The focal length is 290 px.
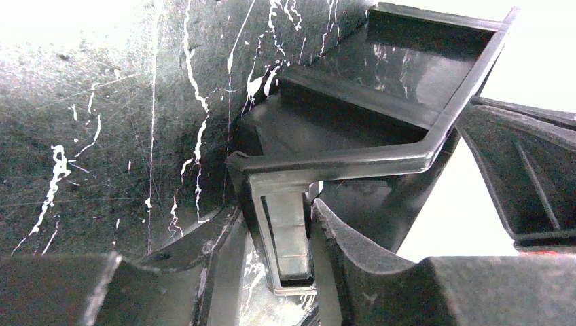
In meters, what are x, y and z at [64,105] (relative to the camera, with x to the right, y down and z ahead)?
(-0.058, -0.016, 0.077)

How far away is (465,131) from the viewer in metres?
0.172

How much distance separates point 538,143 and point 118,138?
18.8 centimetres

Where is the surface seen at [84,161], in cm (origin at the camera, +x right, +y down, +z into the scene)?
(-5.9, -0.1, 8.7)

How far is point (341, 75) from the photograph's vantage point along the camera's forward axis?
0.470 ft

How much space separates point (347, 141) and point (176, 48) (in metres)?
0.068

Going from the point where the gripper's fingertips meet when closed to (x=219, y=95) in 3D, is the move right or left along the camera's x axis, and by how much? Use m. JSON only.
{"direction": "left", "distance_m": 0.023}

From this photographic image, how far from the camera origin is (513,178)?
16.2 cm

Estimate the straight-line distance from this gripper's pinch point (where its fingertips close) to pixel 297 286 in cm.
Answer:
5.5

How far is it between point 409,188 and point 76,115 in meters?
0.204

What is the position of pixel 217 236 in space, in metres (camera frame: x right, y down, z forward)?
(-0.020, 0.022, 0.091)

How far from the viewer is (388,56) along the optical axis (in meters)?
0.150

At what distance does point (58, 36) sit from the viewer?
70 millimetres

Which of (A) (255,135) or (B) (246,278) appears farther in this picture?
(B) (246,278)

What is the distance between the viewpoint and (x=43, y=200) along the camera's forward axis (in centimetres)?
8.3

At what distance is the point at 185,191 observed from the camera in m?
0.127

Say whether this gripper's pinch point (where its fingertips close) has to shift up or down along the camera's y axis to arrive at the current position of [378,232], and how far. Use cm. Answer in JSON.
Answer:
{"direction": "down", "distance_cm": 2.6}

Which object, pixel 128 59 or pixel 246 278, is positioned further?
pixel 246 278

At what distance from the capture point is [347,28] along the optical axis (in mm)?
176

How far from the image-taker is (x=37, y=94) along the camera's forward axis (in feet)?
0.234

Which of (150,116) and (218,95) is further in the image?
(218,95)

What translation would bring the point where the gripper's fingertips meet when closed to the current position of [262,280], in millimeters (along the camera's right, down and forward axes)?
(-14, 76, 89)

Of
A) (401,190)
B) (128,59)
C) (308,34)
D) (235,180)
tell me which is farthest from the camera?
(401,190)

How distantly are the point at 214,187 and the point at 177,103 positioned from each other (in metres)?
0.049

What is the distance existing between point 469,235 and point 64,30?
0.697 metres

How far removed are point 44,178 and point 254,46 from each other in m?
0.087

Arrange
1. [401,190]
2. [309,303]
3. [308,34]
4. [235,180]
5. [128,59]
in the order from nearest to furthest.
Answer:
[128,59], [235,180], [308,34], [401,190], [309,303]
